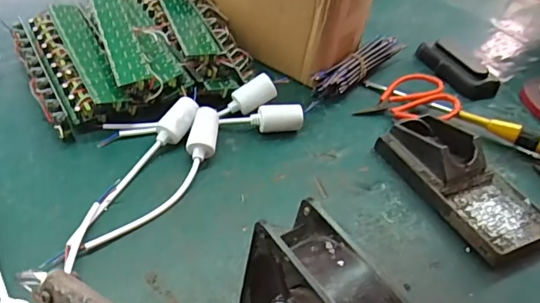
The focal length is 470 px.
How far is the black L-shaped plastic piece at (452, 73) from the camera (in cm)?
59.1
